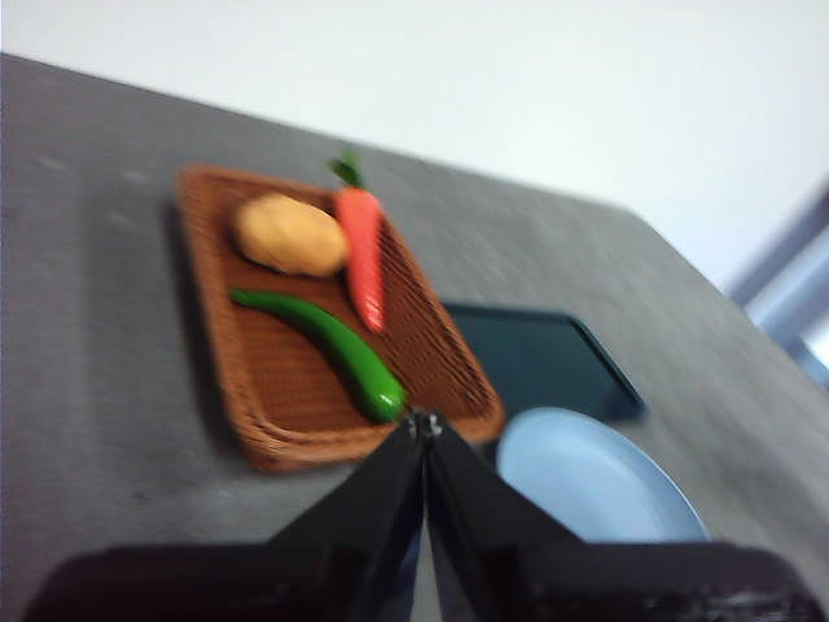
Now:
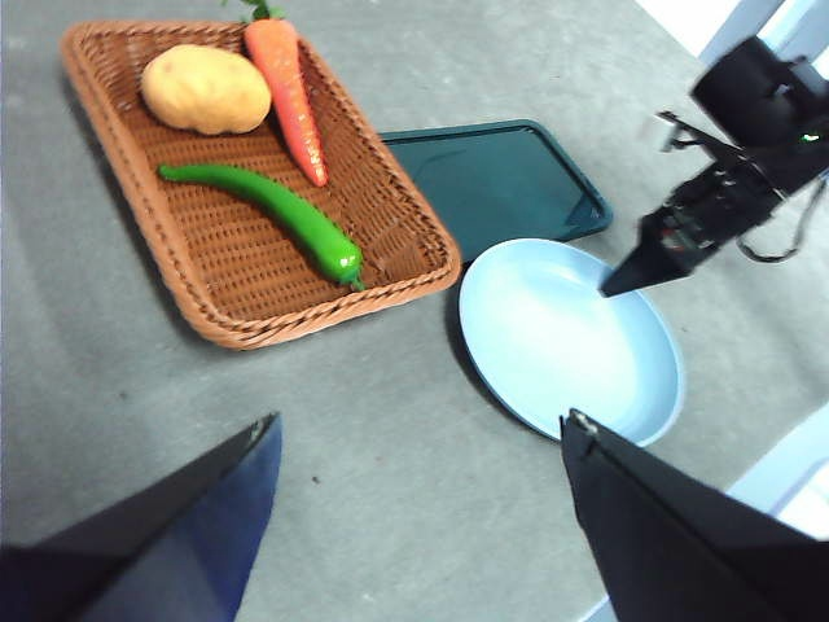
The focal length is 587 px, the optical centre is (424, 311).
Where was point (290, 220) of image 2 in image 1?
[343, 355]
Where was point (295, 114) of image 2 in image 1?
[365, 268]
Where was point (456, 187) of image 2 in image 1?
[499, 360]
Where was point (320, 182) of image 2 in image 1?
[375, 328]
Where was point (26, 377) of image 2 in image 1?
[49, 457]
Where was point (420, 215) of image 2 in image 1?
[467, 368]
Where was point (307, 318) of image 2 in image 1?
[345, 439]
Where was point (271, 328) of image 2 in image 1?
[308, 441]
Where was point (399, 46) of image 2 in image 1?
[457, 237]
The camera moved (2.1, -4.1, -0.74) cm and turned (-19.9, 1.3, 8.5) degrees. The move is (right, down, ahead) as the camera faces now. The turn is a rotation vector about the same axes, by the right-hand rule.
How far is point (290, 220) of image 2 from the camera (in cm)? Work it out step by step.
Match in image 1: (343, 355)
Lens distortion: small
With the camera's turn undone = (343, 355) rotated by (19.9, -1.3, -8.5) degrees = (319, 161)
Parallax in y = 161 - 220 = -59 px
Pixels from centre = 161 - 311 = -150 px
Depth = (focal length × move down - pixels from centre × move ahead) / parallax = (587 × (-4.1) - (-150) × (-0.74)) / (-59) = (-2406.7 - 111) / (-59) = -2517.7 / (-59) = 42.7 cm
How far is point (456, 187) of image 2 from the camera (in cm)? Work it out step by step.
Match in image 1: (499, 360)
Lens distortion: small
With the camera's turn undone = (499, 360) rotated by (19.9, -1.3, -8.5) degrees = (479, 142)
Parallax in y = 142 - 187 = -45 px
Pixels from centre = 142 - 311 = -169 px
Depth = (focal length × move down - pixels from centre × move ahead) / parallax = (587 × (-4.1) - (-169) × (-0.74)) / (-45) = (-2406.7 - 125.06) / (-45) = -2531.76 / (-45) = 56.3 cm
